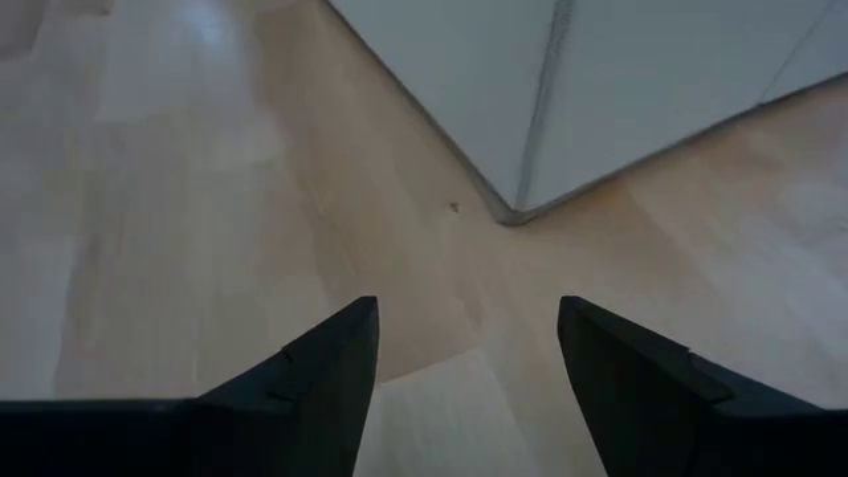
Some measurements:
How much does the wrist need to advance for the fingertips to be even with the box located at (510, 211)? Reply in plain English.
Answer: That'd be 6.8 cm.
What planar move lines the claw up with the box located at (510, 211), no forward motion? Reply in plain English.
Answer: Move 2.2 cm right and 0.7 cm up to align with the box located at (510, 211).
